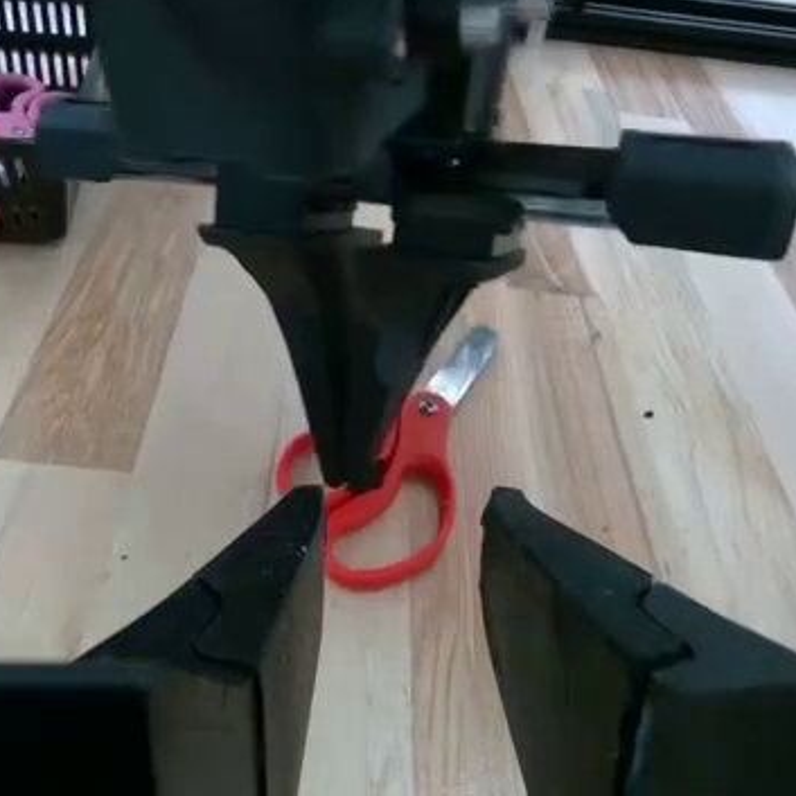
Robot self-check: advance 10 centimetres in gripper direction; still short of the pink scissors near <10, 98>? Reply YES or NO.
YES.

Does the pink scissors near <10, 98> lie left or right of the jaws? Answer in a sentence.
Relative to the gripper, the pink scissors near <10, 98> are on the left.

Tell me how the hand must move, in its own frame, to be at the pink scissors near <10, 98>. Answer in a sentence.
The gripper should go 17.6 centimetres to the left, 6.6 centimetres up and 31.0 centimetres forward.

